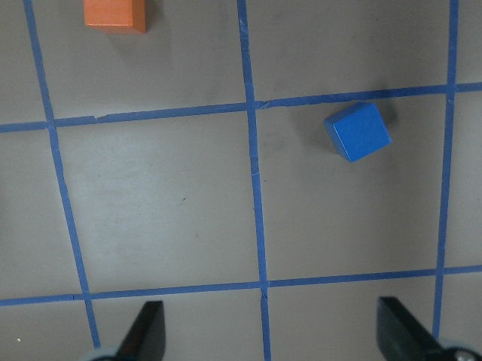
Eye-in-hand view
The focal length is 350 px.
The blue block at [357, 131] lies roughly 10.4 inches from the fingertips.
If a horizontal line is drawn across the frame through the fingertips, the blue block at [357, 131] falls above it.
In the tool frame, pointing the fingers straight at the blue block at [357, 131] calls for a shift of 4.3 inches to the right and 3.4 inches up.
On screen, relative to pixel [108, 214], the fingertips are lower.
